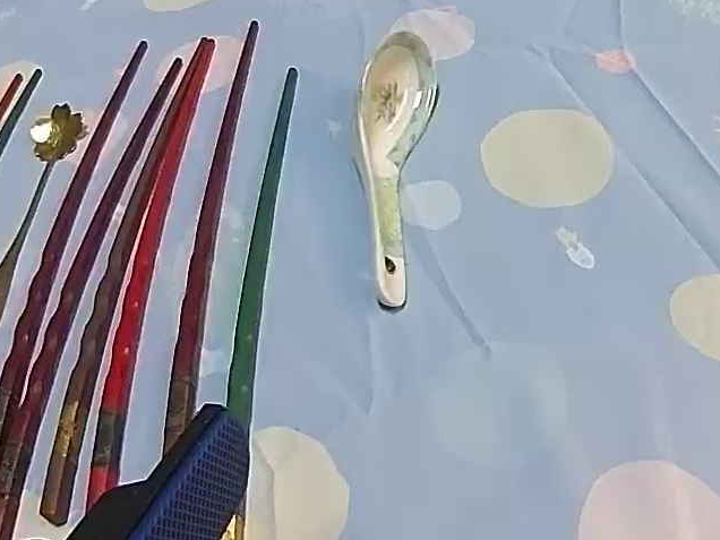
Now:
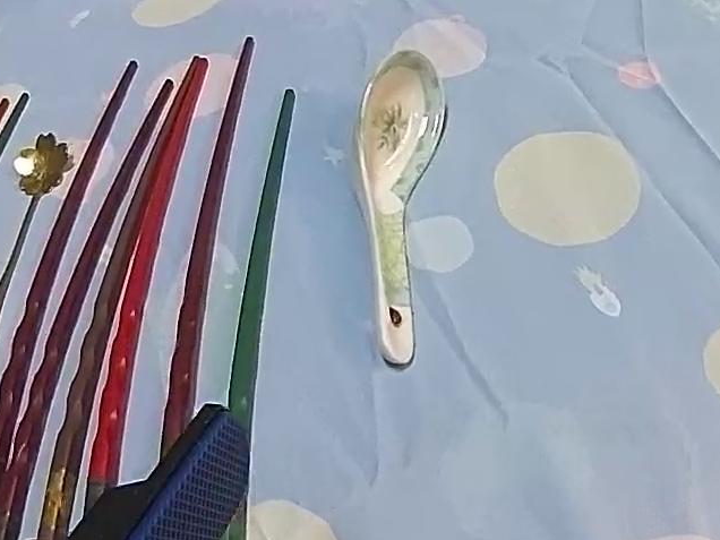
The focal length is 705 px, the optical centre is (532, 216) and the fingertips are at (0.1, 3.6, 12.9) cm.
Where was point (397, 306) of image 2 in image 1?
[392, 256]
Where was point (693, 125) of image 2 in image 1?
[665, 106]
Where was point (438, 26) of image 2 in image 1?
[431, 15]
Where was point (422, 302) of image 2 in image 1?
[415, 254]
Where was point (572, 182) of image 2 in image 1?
[551, 153]
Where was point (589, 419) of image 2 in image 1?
[564, 357]
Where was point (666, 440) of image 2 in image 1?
[634, 378]
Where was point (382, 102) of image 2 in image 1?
[379, 79]
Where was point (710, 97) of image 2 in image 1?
[681, 83]
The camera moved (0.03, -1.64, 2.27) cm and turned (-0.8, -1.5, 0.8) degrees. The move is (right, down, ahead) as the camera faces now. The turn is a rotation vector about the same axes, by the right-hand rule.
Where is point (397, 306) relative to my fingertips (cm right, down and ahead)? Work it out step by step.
In image 1: (392, 256)
Lens distortion: small
Corrected for the turn = (392, 256) rotated by (0.8, 1.5, -0.8) degrees = (412, 248)
Parallax in y = 248 - 306 = -58 px
Pixels from centre = 248 - 216 = 32 px
Depth = (focal length * move down - pixels from centre * move ahead) / parallax = (705 * (-1.64) - 32 * 2.27) / (-58) = (-1156.2 - 72.64) / (-58) = -1228.84 / (-58) = 21.2 cm
Right of the camera = (x - centre x) * depth / focal length = (397 - 532) * 21.2 / 705 = -4.1 cm
Down from the camera = (y - centre y) * depth / focal length = (306 - 216) * 21.2 / 705 = 2.7 cm
Offset = (right, down, depth) - fingertips = (-4.1, 2.7, 21.2) - (0.1, 3.6, 12.9) = (-4.2, -0.9, 8.3) cm
Is that point where the fingertips would close? no
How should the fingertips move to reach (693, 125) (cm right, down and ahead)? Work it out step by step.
In image 1: (665, 106)
Lens distortion: small
Corrected for the turn = (665, 106) rotated by (0.8, 1.5, -0.8) degrees = (683, 93)
Parallax in y = 93 - 125 = -32 px
Pixels from centre = 93 - 216 = -123 px
Depth = (focal length * move down - pixels from centre * move ahead) / parallax = (705 * (-1.64) - (-123) * 2.27) / (-32) = (-1156.2 - (-279.21)) / (-32) = -876.99 / (-32) = 27.4 cm
Right of the camera: about 6.4 cm
Down from the camera: about -3.7 cm
Offset = (right, down, depth) - fingertips = (6.4, -3.7, 27.4) - (0.1, 3.6, 12.9) = (6.3, -7.3, 14.5) cm
Is that point where the fingertips would close? no
